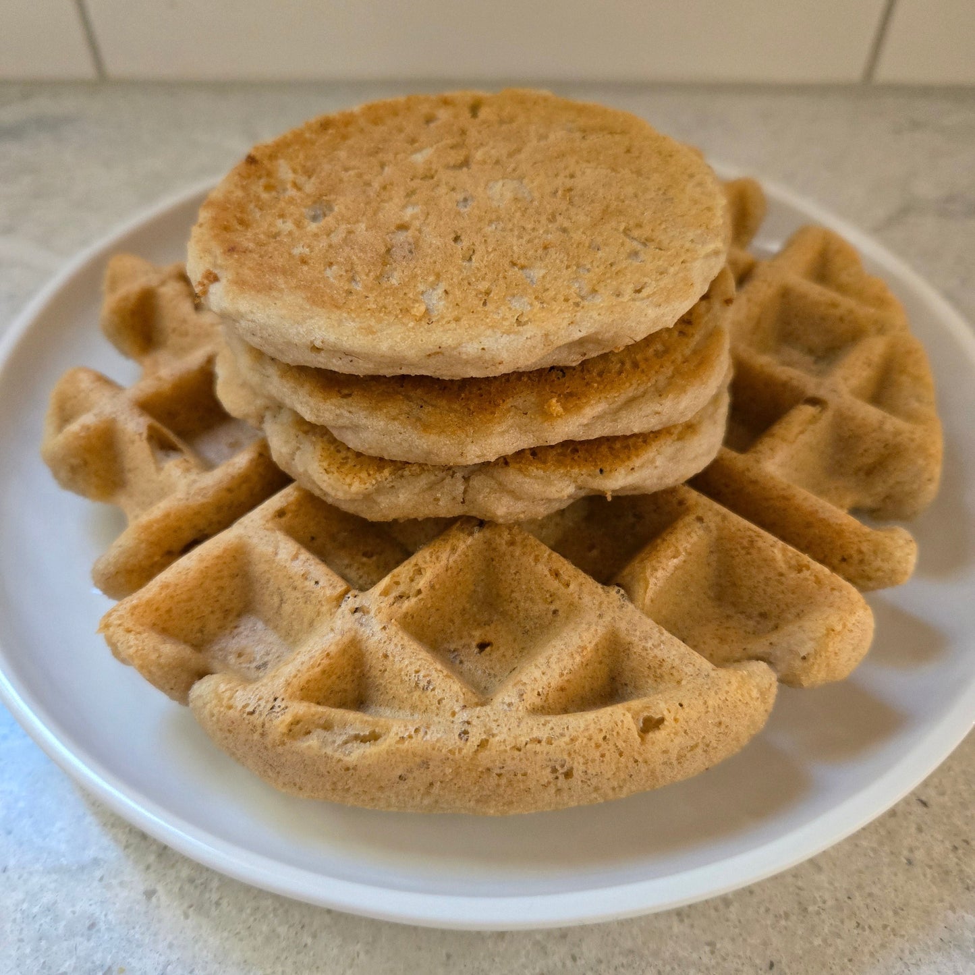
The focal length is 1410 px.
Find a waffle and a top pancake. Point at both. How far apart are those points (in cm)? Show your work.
Waffle: pixel (442, 618), depth ~ 26.3 cm
Top pancake: pixel (460, 234), depth ~ 26.2 cm
Difference in the image plane ~ 7.1 cm
Depth difference = 26.3 - 26.2 = 0.1 cm
Distance = sqrt(difference in the image plane**2 + depth difference**2) = sqrt(7.1**2 + 0.1**2) = 7.1 cm
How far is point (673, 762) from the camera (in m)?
0.24
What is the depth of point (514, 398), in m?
0.25
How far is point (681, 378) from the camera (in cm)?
25.6
